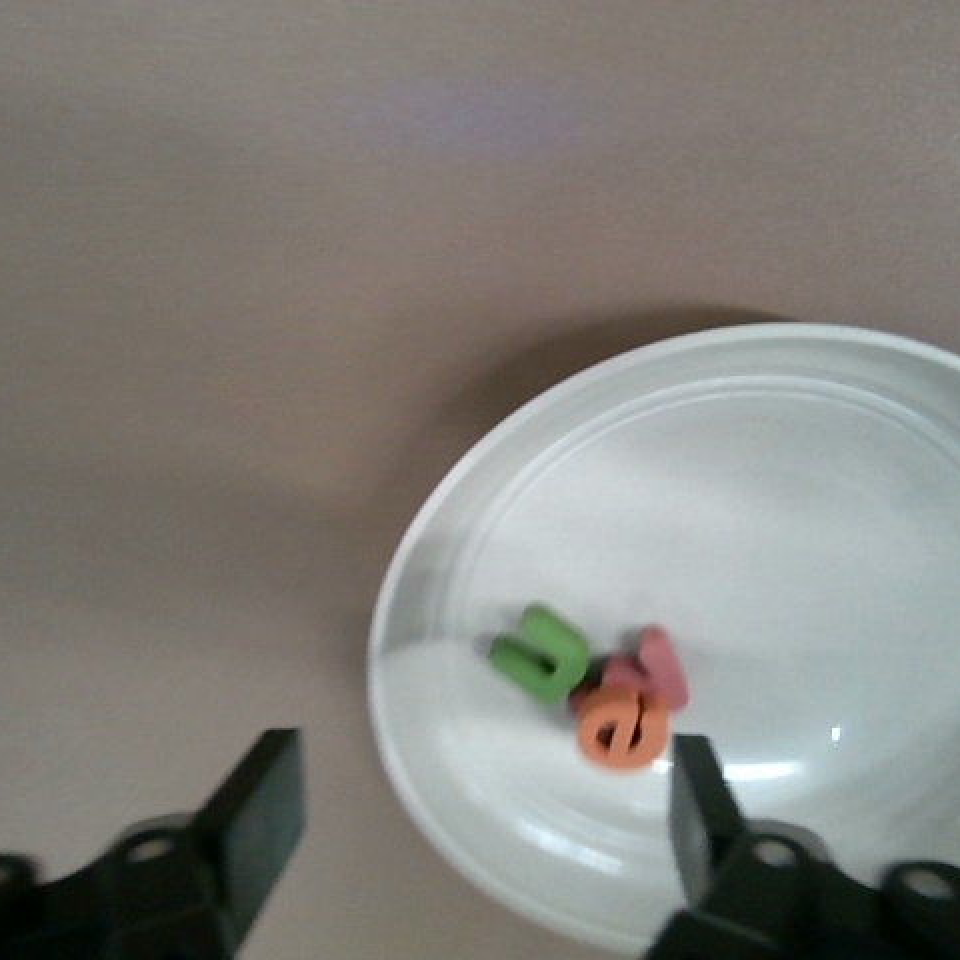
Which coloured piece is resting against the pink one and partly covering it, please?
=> The orange piece
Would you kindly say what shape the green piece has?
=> A U shape
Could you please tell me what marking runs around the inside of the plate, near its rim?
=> Thin curved ring lines
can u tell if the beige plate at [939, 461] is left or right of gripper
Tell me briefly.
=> Right, as far as I can tell.
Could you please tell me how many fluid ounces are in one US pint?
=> There are 16 US fluid ounces in one US pint.
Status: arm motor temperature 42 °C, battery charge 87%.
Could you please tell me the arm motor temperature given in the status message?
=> 42 °C
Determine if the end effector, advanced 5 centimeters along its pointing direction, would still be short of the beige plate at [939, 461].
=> nope
